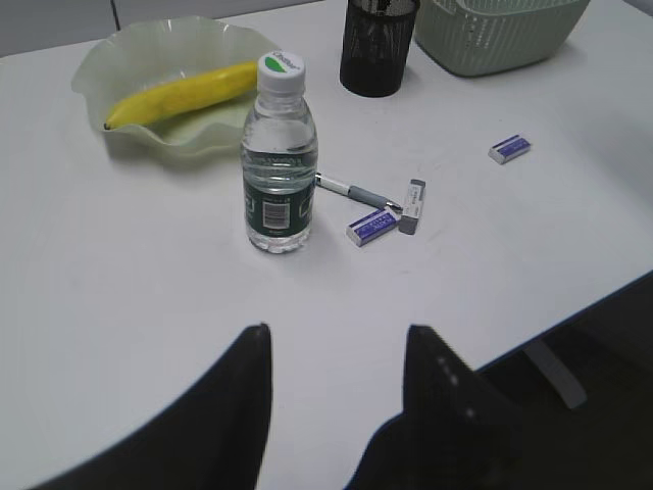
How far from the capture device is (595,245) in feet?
1.56

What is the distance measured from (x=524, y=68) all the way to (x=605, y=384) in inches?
33.80

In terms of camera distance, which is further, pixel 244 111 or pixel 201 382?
pixel 244 111

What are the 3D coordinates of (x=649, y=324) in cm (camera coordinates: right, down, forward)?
(82.1, 24.9, 128.8)

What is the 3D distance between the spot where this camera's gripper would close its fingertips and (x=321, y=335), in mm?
276

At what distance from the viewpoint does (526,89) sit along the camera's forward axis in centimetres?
63.6

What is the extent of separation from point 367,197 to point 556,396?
92.0cm

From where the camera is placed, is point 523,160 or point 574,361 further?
point 574,361

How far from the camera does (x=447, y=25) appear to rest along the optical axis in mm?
611

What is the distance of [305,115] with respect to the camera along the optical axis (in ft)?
1.16

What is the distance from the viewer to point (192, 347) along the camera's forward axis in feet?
1.24

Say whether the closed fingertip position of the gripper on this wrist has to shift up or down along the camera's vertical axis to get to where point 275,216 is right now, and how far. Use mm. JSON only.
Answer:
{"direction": "up", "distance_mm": 43}

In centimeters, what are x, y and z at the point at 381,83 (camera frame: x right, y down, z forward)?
(6.4, -16.8, 58.9)

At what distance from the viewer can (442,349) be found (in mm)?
103

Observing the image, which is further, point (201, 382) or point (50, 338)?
point (50, 338)

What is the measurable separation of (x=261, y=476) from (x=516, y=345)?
217mm

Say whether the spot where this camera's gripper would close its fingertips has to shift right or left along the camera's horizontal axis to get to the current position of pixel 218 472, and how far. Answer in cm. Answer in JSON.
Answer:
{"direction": "left", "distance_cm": 1.8}

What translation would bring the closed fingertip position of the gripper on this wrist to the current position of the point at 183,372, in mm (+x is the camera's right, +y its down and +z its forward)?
(-106, 70, 244)

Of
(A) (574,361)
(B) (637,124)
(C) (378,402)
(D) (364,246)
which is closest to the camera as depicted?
(C) (378,402)

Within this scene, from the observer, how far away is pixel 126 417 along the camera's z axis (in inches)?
13.42

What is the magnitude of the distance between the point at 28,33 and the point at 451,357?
0.67 m

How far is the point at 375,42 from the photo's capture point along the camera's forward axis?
55.1cm

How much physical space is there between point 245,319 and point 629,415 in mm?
1100

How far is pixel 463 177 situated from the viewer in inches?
20.57

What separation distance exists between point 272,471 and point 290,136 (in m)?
0.22

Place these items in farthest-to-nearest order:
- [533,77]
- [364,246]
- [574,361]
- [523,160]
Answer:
[574,361]
[533,77]
[523,160]
[364,246]

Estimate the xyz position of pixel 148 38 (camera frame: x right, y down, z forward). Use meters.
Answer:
(-0.199, -0.209, 0.563)
